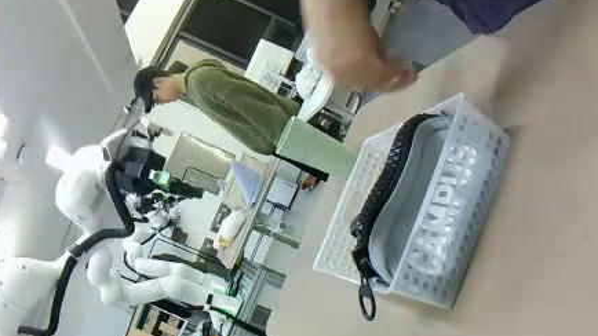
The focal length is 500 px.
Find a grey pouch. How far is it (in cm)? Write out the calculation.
Pixel: (382, 227)
Edges: (359, 282), (427, 115)
Size in the image = √((427 - 359)² + (282 - 115)²) = 180 px
True size ≈ 18.5 cm
Depth = focal length · true size / size in the image = 500 · 18.5 / 180 = 51.4 cm
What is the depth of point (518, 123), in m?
0.469
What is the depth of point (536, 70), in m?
0.467
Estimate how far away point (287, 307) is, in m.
1.059
